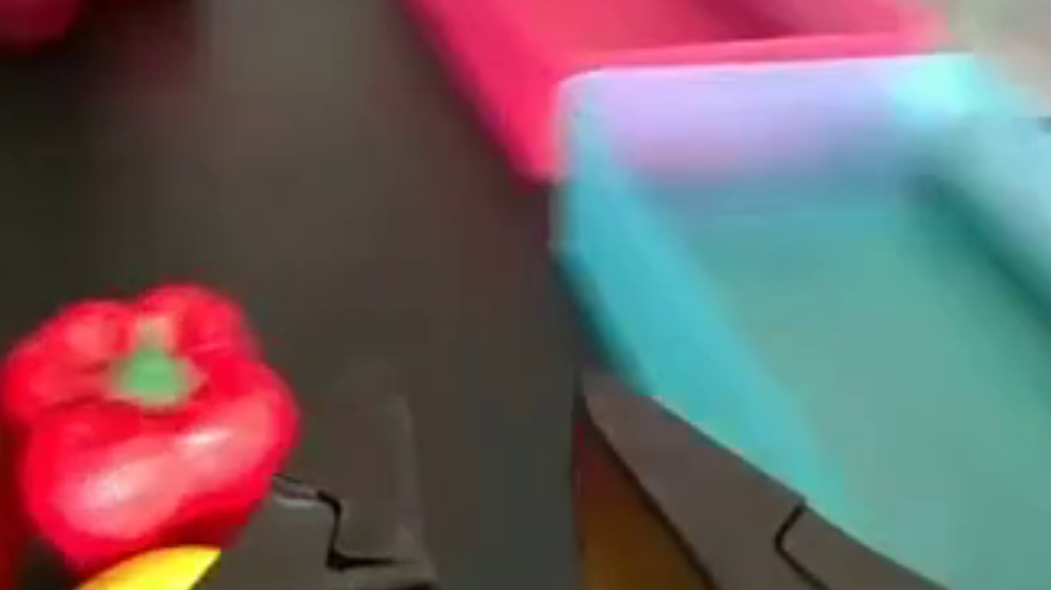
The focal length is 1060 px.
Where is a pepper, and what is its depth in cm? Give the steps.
Location: (144, 416)
Endpoints: (14, 456), (288, 389)
Span in the image = sqrt((288 - 14)**2 + (456 - 389)**2) = 282 px
Actual span ~ 6.5 cm
Distance = focal length * actual span / span in the image = 1060 * 6.5 / 282 = 24.4 cm
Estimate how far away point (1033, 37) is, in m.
2.545
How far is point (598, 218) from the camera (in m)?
0.378
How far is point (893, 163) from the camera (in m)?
0.459
